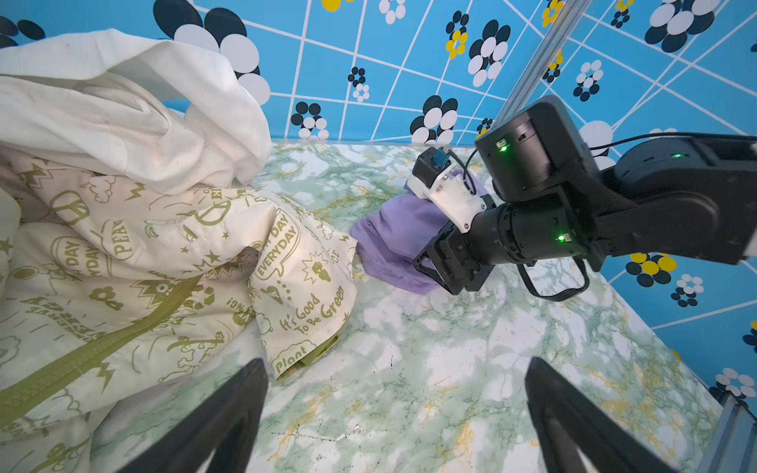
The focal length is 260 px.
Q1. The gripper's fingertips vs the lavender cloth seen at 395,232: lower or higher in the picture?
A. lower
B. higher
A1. A. lower

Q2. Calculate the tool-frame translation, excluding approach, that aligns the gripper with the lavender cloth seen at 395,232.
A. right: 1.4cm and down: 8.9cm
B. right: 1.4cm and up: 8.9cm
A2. A. right: 1.4cm and down: 8.9cm

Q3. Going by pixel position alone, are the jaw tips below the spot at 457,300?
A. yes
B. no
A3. A. yes

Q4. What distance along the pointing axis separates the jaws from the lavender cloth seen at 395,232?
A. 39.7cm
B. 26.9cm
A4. B. 26.9cm

